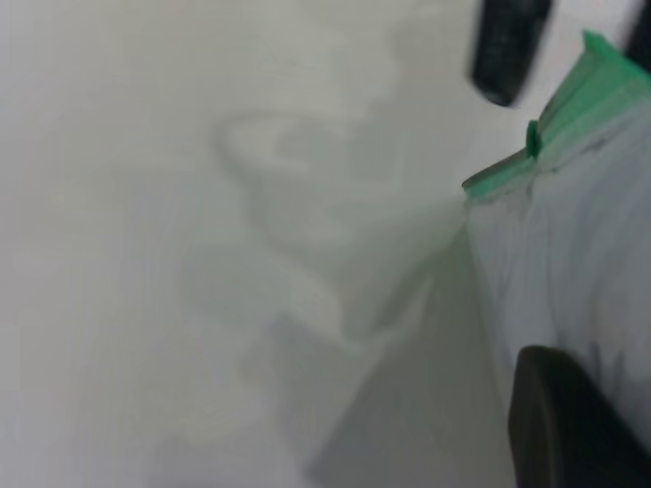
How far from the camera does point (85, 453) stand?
0.625 ft

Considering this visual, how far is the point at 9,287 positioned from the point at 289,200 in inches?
4.28

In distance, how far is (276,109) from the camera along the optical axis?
0.292 meters

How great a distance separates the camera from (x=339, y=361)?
219 mm

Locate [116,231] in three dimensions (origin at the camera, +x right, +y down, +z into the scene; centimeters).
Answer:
(-8.3, -0.8, 24.1)

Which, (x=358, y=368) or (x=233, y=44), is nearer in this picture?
(x=358, y=368)

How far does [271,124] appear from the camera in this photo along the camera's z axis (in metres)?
0.286

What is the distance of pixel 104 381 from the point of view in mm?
205

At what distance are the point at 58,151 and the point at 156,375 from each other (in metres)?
0.111

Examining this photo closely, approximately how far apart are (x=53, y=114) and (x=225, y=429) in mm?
160

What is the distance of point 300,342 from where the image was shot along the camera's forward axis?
0.729 feet

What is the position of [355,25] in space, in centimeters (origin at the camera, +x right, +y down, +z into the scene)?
(1.2, -11.9, 33.0)

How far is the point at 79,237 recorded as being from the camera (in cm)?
23.6

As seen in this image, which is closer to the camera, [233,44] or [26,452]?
[26,452]

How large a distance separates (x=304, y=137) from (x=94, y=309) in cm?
12.0

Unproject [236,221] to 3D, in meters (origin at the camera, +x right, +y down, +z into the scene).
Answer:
(-0.039, -0.012, 0.251)

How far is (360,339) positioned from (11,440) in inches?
4.55

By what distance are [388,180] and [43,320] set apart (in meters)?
0.148

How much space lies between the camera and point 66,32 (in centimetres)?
30.0

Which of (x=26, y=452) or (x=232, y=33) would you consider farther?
(x=232, y=33)

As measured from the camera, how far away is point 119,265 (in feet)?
0.760
